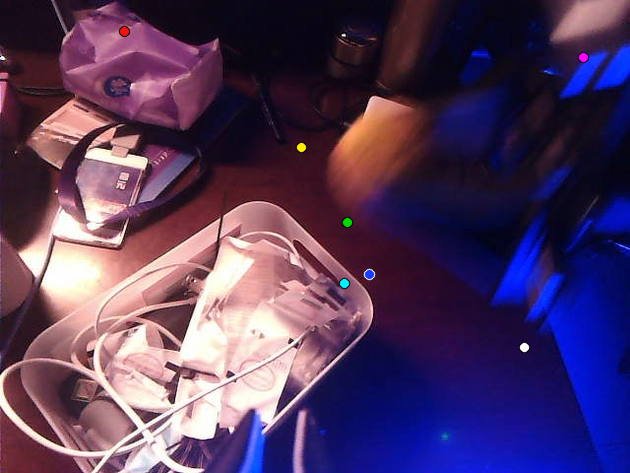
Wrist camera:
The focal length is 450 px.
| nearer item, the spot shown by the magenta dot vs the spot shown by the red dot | the spot shown by the magenta dot |
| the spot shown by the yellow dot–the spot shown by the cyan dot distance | 23.1 centimeters |
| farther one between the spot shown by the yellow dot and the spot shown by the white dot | the spot shown by the yellow dot |
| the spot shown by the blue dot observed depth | 46.8 centimeters |
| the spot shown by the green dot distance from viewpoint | 49.7 centimeters |
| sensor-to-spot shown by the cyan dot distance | 36.8 centimeters |
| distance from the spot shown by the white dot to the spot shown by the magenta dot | 35.5 centimeters |
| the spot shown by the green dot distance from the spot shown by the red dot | 29.8 centimeters |
